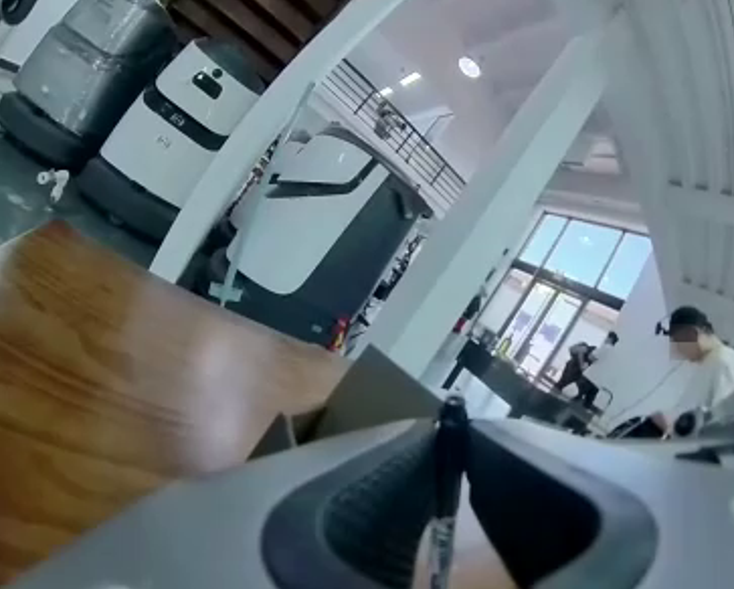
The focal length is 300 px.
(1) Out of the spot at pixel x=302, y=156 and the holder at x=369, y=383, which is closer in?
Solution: the holder at x=369, y=383
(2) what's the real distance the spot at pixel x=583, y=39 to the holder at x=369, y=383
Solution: 2.01 meters
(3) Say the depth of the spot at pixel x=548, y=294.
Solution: 5.86 meters
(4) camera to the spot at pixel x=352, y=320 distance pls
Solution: 1.54 meters
